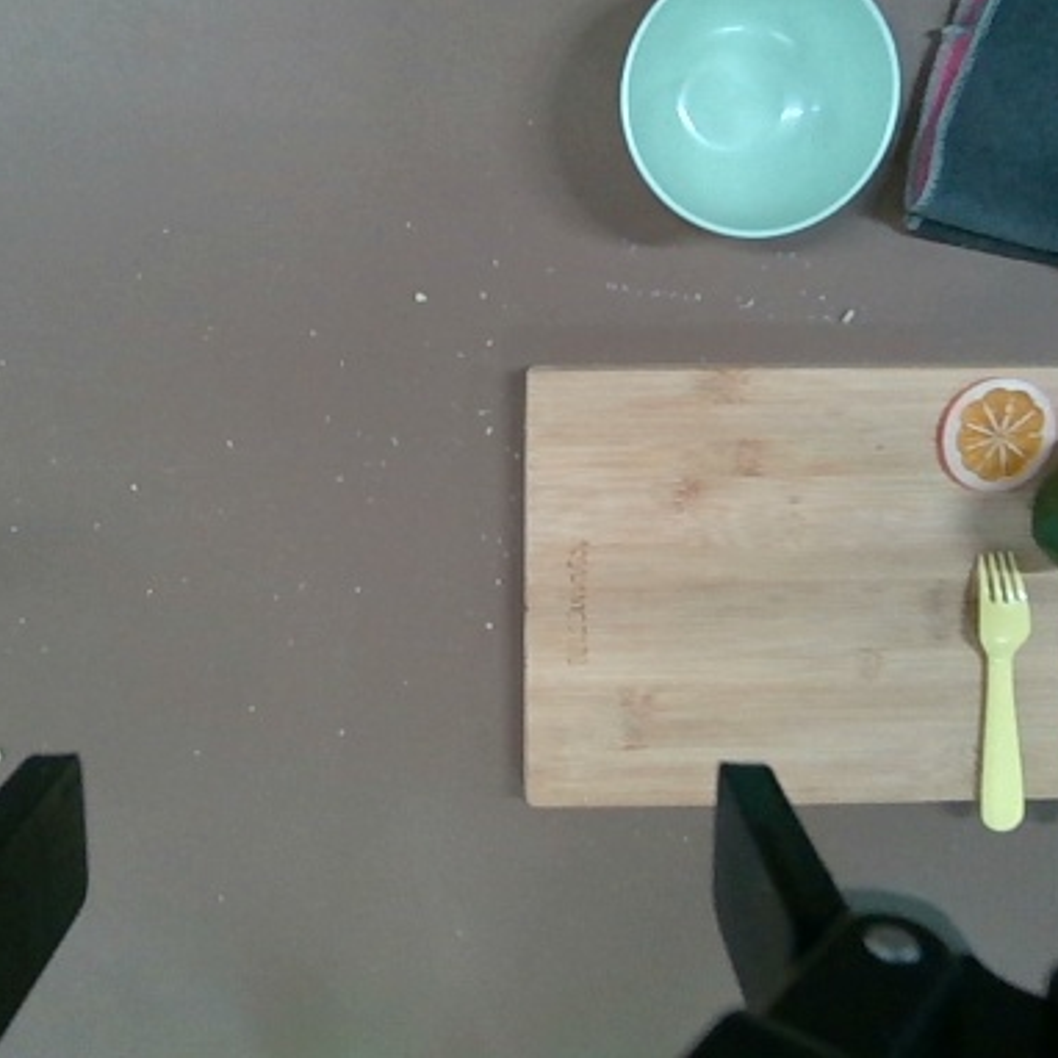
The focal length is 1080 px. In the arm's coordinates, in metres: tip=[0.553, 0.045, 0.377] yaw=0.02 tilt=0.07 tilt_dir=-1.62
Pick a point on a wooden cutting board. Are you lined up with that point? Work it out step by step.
Wooden cutting board: pixel (754, 544)
Spot straight below the gripper: (454, 377)
Error right in the image ≈ 0.149 m
Error up in the image ≈ -0.085 m
Image right, in the arm's axes = (cos(yaw), sin(yaw)) = (cos(0.02), sin(0.02)) = (1.000, 0.020)
Image up, in the arm's axes = (-sin(yaw), cos(yaw)) = (-0.020, 1.000)
Move = error right · image right + error up · image up = 0.149 · (1.000, 0.020) + (-0.085) · (-0.020, 1.000) = (0.151, -0.082) m
Goal = tip + move = (0.553, 0.045) + (0.151, -0.082) = (0.704, -0.037) m
Length of the move = √(0.151² + (-0.082)²) = 0.172 m
Lined up (within 0.02 m)? 0.172 ≥ 0.02, so no
